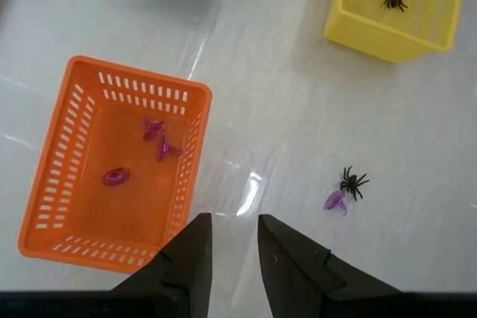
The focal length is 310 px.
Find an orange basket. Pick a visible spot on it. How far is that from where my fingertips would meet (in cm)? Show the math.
Where the fingertips would meet: at (237, 227), depth ~ 11.0 cm
Orange basket: at (97, 226), depth ~ 27.3 cm
Forward = object depth - fingertip depth = 27.3 - 11.0 = 16.3 cm
Right of the fingertips ~ -10.9 cm
Down from the fingertips ~ 2.7 cm
Distance = sqrt(forward**2 + right**2 + down**2) = sqrt(16.3**2 + (-10.9)**2 + 2.7**2) = 19.8 cm
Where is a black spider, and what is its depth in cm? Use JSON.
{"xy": [352, 183], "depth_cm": 30.7}
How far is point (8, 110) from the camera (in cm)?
28.1
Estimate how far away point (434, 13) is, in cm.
30.4
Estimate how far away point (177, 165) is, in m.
0.29
